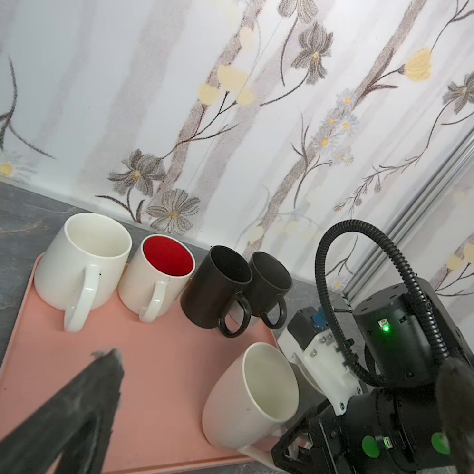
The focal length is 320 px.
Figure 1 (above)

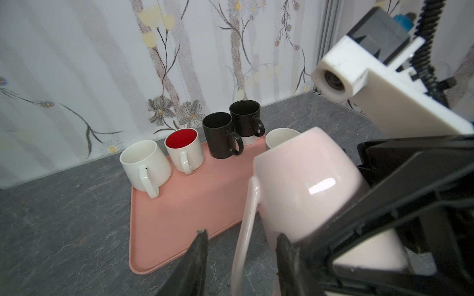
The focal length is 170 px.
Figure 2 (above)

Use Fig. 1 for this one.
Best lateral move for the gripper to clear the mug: right.
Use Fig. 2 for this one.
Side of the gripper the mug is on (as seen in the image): left
